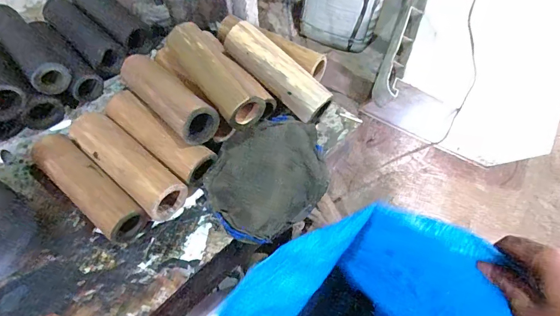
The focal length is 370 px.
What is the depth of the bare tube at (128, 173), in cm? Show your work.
Edge pixels: (79, 116), (176, 212)
True size ~ 17.9 cm
Apparent size = sqrt((176 - 79)**2 + (212 - 116)**2) = 136 px
Depth = focal length * true size / apparent size = 370 * 17.9 / 136 = 48.7 cm
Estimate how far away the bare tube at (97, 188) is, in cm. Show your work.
Edge pixels: (39, 139), (135, 236)
True size ~ 17.2 cm
Apparent size = sqrt((135 - 39)**2 + (236 - 139)**2) = 136 px
Depth = focal length * true size / apparent size = 370 * 17.2 / 136 = 46.8 cm
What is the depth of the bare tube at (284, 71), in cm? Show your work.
Edge pixels: (230, 28), (322, 113)
True size ~ 18.0 cm
Apparent size = sqrt((322 - 230)**2 + (113 - 28)**2) = 125 px
Depth = focal length * true size / apparent size = 370 * 18.0 / 125 = 53.3 cm
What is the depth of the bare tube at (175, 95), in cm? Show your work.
Edge pixels: (127, 57), (212, 138)
True size ~ 15.6 cm
Apparent size = sqrt((212 - 127)**2 + (138 - 57)**2) = 117 px
Depth = focal length * true size / apparent size = 370 * 15.6 / 117 = 49.3 cm
